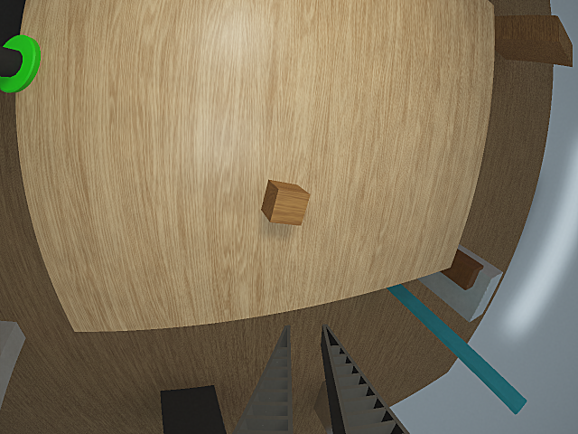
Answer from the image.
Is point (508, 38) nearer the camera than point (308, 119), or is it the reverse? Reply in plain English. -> Of point (508, 38) and point (308, 119), the shallower in depth is point (308, 119).
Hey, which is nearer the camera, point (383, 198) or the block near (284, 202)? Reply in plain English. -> Between point (383, 198) and the block near (284, 202), the one that comes first in depth is the block near (284, 202).
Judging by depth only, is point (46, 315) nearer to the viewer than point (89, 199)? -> No.
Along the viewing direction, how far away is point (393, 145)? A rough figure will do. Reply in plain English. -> The photo places point (393, 145) at a depth of 498 millimetres.
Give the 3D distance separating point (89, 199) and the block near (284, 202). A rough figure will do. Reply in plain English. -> The direct distance between point (89, 199) and the block near (284, 202) works out to 313 millimetres.
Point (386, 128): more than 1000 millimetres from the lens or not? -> No.
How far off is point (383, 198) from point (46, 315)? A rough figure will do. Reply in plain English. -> The distance of point (46, 315) from point (383, 198) is about 2008 millimetres.
